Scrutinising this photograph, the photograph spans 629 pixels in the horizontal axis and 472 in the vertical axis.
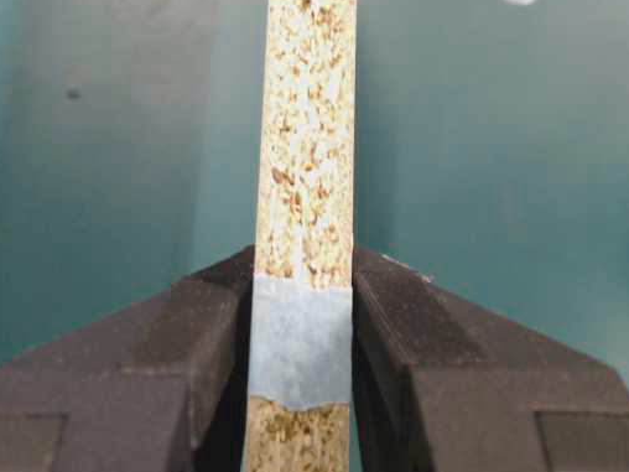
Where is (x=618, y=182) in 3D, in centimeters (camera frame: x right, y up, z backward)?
(8.6, 1.5, -22.8)

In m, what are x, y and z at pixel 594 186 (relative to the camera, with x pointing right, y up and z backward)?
(0.079, 0.014, -0.227)

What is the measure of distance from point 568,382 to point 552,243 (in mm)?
147

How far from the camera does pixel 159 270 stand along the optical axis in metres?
0.212

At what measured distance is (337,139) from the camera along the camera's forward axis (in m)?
0.128

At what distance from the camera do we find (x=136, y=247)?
21.4cm

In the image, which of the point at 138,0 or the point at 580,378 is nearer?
the point at 580,378

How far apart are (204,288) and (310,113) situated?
3.4cm

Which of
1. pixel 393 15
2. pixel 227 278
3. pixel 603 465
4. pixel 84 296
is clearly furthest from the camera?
pixel 393 15

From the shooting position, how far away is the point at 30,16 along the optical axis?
0.227 metres

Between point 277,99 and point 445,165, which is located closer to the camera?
point 277,99

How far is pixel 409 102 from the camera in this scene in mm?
229

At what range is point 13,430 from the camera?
0.240 feet

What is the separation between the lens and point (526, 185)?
226 millimetres

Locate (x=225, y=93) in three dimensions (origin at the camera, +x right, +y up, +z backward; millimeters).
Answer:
(-25, 41, -226)

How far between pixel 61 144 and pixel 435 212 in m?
0.107

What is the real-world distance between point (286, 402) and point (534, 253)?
0.125 metres

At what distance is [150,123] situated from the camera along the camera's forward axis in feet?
0.728

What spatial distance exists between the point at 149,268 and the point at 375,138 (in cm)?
7.4

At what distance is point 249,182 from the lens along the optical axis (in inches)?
8.65

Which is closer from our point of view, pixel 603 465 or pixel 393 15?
pixel 603 465

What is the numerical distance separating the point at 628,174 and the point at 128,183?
142 millimetres

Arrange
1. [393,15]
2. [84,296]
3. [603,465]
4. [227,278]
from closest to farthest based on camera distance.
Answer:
[603,465] → [227,278] → [84,296] → [393,15]
